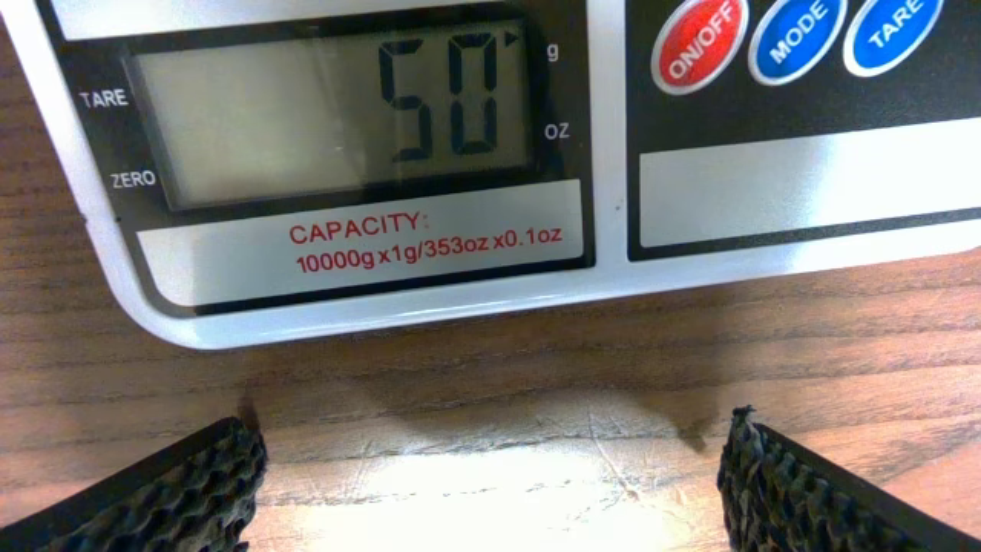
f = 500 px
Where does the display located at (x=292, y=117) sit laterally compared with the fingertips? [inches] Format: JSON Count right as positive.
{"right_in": -1.1}
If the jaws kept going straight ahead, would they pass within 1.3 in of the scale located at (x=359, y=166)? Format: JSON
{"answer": false}
